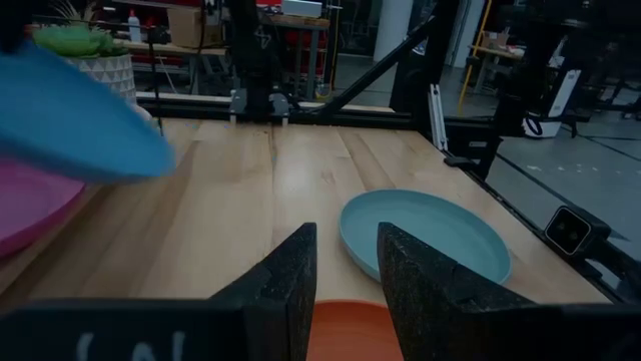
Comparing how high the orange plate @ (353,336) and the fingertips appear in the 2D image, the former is lower.
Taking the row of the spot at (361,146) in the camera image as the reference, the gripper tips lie below it.
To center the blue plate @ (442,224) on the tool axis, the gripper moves 14.1cm to the right and 13.4cm down.
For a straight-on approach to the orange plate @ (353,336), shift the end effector 1.3cm to the right and 13.8cm down.
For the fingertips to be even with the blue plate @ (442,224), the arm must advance 27.3cm.
